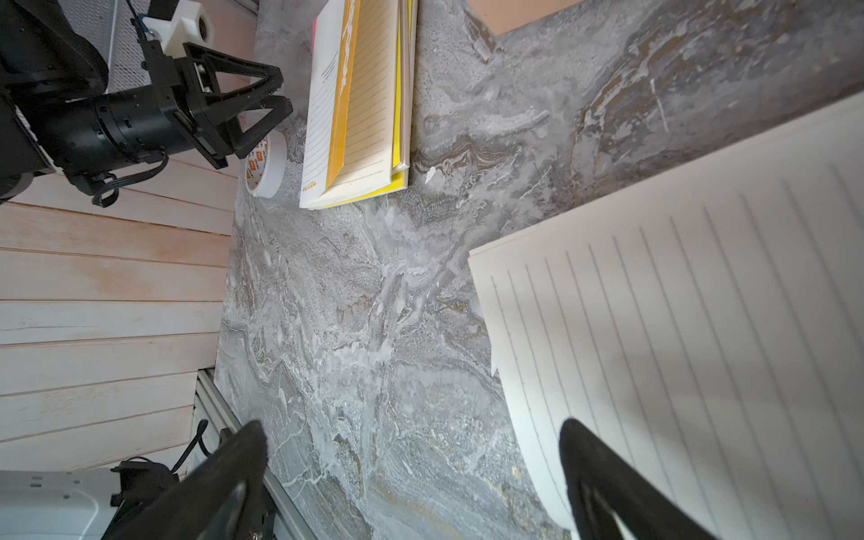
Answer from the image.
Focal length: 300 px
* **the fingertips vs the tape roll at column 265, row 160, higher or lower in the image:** lower
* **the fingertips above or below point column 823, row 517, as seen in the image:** above
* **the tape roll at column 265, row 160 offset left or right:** 208 millimetres to the left
